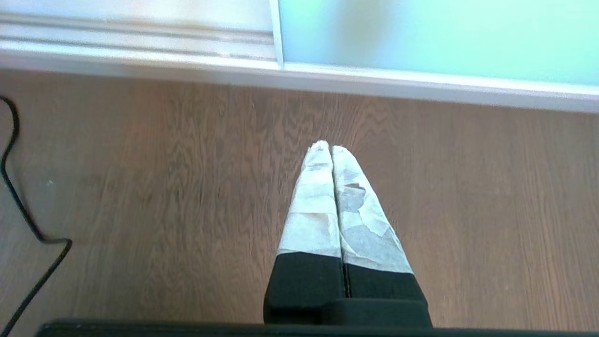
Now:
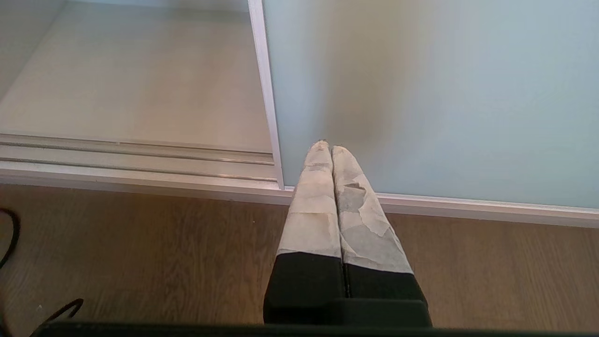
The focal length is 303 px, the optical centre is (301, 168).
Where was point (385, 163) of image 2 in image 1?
[390, 25]
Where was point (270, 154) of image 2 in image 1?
[270, 32]
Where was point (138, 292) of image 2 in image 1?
[143, 170]
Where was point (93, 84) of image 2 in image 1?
out of view
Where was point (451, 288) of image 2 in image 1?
[446, 166]
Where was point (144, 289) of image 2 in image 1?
[149, 167]
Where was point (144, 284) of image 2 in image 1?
[148, 163]
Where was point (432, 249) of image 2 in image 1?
[430, 131]
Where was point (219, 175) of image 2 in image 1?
[215, 53]
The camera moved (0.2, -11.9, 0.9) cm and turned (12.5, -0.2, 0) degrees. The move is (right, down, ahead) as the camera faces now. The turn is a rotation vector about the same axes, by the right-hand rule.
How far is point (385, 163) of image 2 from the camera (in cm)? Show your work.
Same point in image 1: (390, 25)
Lens distortion: small
With the camera's turn undone = (390, 25) rotated by (-12.5, 0.2, 0) degrees = (385, 99)
Disparity in y = 99 - 163 = -64 px
Pixels from centre = 99 - 168 = -69 px
Depth = (focal length × move down - pixels from centre × move ahead) / disparity = (303 × (-11.9) - (-69) × 0.9) / (-64) = (-3605.7 - (-62.1)) / (-64) = -3543.6 / (-64) = 55.4 cm
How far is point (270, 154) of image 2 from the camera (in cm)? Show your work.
Same point in image 1: (270, 32)
Lens distortion: small
With the camera's turn undone = (270, 32) rotated by (-12.5, 0.2, 0) degrees = (273, 105)
Disparity in y = 105 - 154 = -49 px
Pixels from centre = 105 - 168 = -63 px
Depth = (focal length × move down - pixels from centre × move ahead) / disparity = (303 × (-11.9) - (-63) × 0.9) / (-49) = (-3605.7 - (-56.7)) / (-49) = -3549 / (-49) = 72.4 cm
